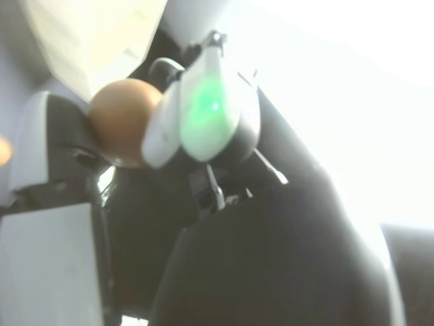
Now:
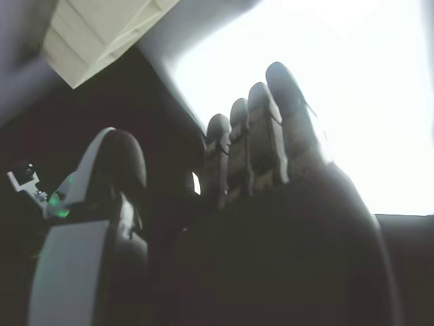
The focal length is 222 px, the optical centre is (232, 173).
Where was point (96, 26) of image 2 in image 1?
[61, 23]
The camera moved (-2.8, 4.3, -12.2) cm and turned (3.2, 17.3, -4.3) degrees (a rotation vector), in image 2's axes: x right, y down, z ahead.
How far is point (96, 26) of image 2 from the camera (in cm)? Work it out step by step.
In image 1: (61, 23)
Lens distortion: small
With the camera's turn undone = (61, 23) rotated by (-3.2, -17.3, 4.3) degrees = (-53, -26)
Shift in x = -53 - 96 = -149 px
Pixels from centre = -53 - 232 = -285 px
Depth = (focal length × move right - pixels from centre × move ahead) / shift = (222 × (-2.8) - (-285) × (-12.2)) / (-149) = (-621.6 - 3477) / (-149) = -4098.6 / (-149) = 27.5 cm
